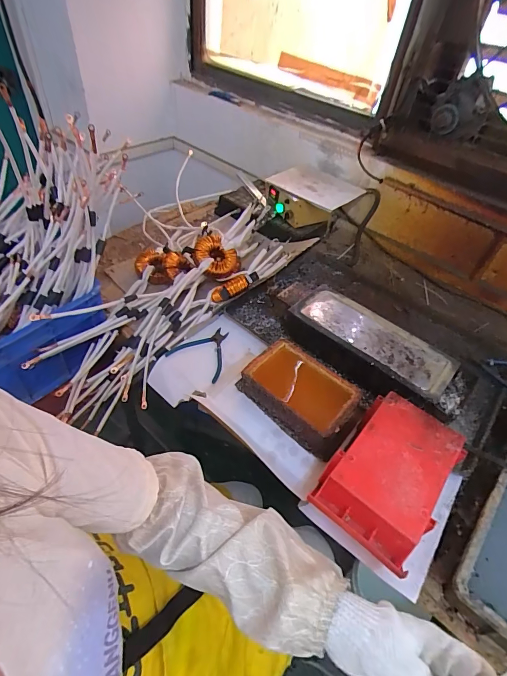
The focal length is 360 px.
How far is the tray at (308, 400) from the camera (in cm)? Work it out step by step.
Edge pixels: (254, 357), (348, 435)
Actual span parallel to the image plane ≈ 23.7 cm
Apparent span = sqrt((348 - 254)^2 + (435 - 357)^2) = 122 px
Distance = focal length * actual span / apparent span = 360 * 23.7 / 122 = 69.9 cm
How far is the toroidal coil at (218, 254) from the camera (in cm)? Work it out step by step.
Edge pixels: (197, 239), (236, 272)
Actual span parallel to the image plane ≈ 13.4 cm
Apparent span = sqrt((236 - 197)^2 + (272 - 239)^2) = 51 px
Distance = focal length * actual span / apparent span = 360 * 13.4 / 51 = 94.6 cm
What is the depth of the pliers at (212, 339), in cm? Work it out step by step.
Edge pixels: (166, 352), (216, 381)
Actual span parallel to the image plane ≈ 12.8 cm
Apparent span = sqrt((216 - 166)^2 + (381 - 352)^2) = 58 px
Distance = focal length * actual span / apparent span = 360 * 12.8 / 58 = 79.4 cm
